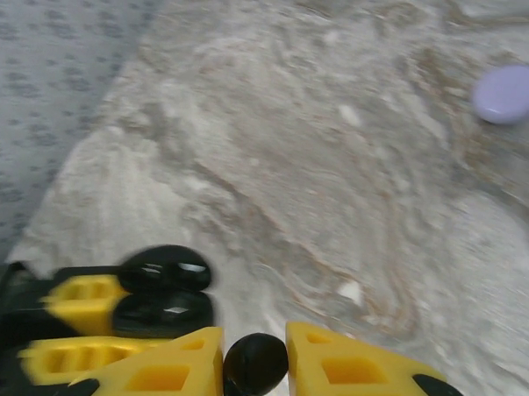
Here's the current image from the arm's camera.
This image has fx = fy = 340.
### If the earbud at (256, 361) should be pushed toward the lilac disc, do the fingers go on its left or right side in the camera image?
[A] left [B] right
[A] left

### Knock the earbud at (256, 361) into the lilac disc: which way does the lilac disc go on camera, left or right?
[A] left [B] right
[B] right

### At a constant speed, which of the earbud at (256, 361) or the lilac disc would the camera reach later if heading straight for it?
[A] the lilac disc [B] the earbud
[A] the lilac disc

